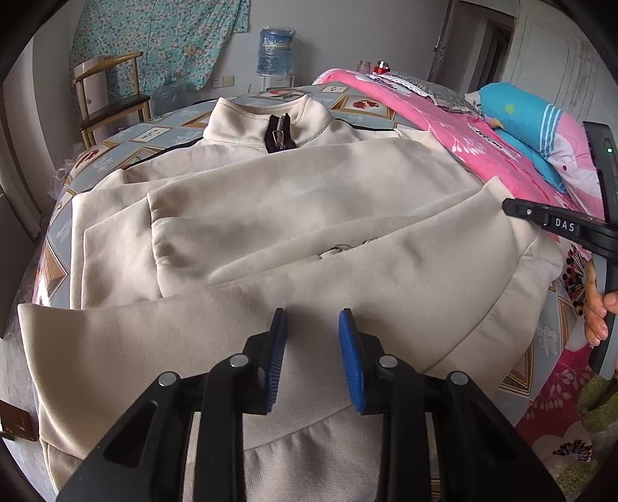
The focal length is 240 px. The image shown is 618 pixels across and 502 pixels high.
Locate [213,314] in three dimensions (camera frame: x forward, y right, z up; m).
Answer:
(0.108, -0.047, -0.027)

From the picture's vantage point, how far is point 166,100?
1098 millimetres

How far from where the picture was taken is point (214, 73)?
126.2 centimetres

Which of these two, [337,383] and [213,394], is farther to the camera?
[337,383]

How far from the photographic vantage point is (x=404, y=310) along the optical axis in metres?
0.131

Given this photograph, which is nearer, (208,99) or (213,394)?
(213,394)

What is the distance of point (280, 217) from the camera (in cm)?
18.1

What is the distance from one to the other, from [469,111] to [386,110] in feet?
2.460

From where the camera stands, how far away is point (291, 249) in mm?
142

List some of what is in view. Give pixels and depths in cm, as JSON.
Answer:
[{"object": "cream jacket", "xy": [309, 216], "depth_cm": 18.2}]

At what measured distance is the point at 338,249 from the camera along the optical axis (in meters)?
0.147

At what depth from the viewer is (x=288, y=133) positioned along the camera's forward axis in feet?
0.916

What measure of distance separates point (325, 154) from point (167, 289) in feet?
0.669

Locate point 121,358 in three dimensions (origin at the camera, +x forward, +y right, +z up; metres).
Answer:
(0.086, -0.097, -0.051)

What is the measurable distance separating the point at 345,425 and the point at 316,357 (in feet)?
0.122

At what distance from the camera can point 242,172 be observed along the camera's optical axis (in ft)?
0.658

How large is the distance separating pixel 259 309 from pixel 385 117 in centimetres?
44.8

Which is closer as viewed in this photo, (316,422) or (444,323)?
(316,422)
